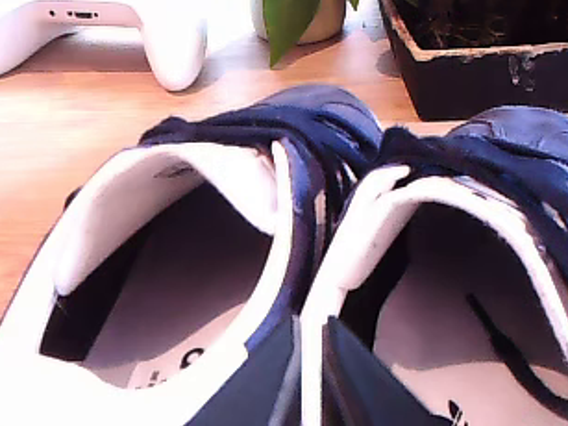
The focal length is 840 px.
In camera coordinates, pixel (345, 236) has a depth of 0.229 metres.
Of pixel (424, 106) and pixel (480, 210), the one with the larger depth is pixel (424, 106).
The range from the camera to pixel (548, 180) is 0.217 metres.
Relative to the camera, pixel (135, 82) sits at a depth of 0.514 metres.
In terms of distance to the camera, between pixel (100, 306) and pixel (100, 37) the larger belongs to pixel (100, 37).
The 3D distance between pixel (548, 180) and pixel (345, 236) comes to 0.055 metres.
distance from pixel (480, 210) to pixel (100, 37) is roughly 0.419 metres
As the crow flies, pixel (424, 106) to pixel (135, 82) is 0.181 metres.
